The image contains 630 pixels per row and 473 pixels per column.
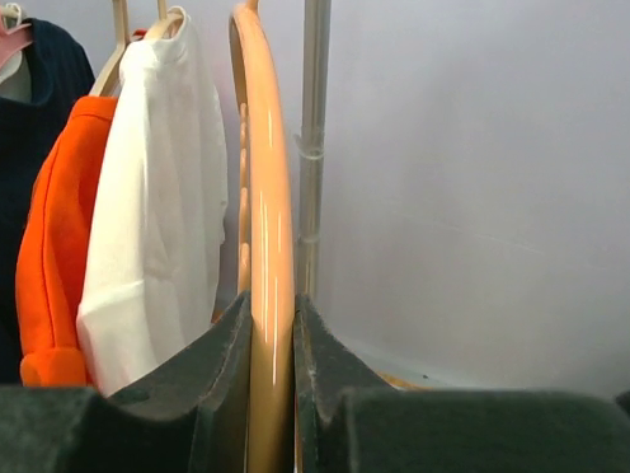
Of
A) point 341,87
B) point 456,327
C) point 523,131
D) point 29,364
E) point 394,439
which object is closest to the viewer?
point 394,439

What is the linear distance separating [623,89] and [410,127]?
20.0 cm

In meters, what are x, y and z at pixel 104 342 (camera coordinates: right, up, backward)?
(-0.103, -0.052, -0.237)

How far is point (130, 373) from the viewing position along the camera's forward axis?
0.244 metres

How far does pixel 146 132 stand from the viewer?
0.265 metres

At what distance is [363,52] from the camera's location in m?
0.536

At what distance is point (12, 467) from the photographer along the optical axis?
0.098 feet

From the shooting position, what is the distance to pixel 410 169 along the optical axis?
579 millimetres

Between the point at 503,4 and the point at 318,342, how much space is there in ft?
1.522

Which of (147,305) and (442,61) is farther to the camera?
(442,61)

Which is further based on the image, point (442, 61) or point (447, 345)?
point (447, 345)

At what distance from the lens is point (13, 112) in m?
0.337

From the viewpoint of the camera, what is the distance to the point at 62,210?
0.814 feet

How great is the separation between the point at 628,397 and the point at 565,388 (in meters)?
0.148

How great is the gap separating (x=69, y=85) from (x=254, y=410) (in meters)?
0.477

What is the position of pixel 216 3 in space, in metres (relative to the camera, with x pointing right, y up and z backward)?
(-0.116, 0.273, -0.574)

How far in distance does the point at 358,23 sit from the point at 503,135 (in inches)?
7.54

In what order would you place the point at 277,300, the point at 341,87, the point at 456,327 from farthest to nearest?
1. the point at 456,327
2. the point at 341,87
3. the point at 277,300

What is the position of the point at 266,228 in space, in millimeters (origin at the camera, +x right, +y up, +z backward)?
(-13, 2, -129)

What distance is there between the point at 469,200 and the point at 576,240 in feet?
0.391

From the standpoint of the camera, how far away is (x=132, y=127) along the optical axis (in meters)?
0.263

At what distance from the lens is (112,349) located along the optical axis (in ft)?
0.784
